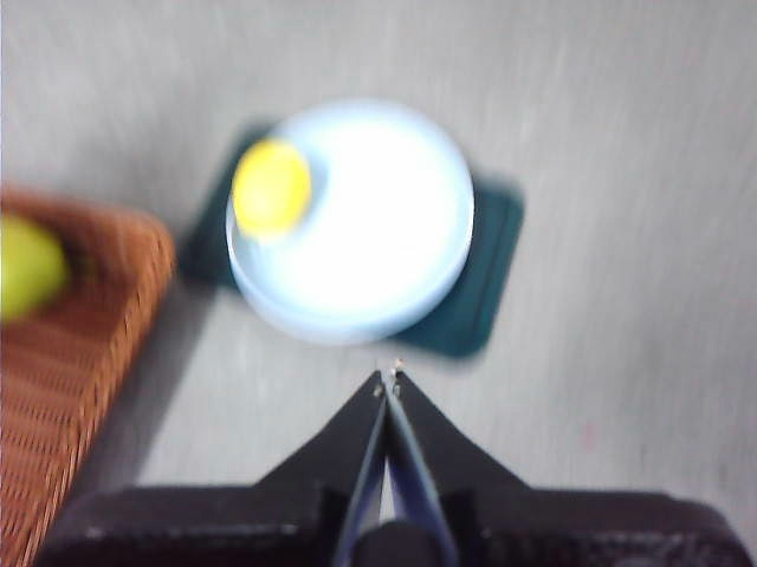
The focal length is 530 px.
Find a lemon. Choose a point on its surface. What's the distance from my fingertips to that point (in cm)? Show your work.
Where the fingertips would meet: pixel (392, 409), depth ~ 12.3 cm
Lemon: pixel (272, 189), depth ~ 40.9 cm
Forward = object depth - fingertip depth = 40.9 - 12.3 = 28.6 cm
Right of the fingertips ~ -8.9 cm
Down from the fingertips ~ -10.1 cm
Distance = sqrt(forward**2 + right**2 + down**2) = sqrt(28.6**2 + (-8.9)**2 + (-10.1)**2) = 31.6 cm
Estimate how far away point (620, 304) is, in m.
0.412
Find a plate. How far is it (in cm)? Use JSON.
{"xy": [366, 236], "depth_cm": 44.1}
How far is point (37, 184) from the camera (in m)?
0.502
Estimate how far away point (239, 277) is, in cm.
41.5
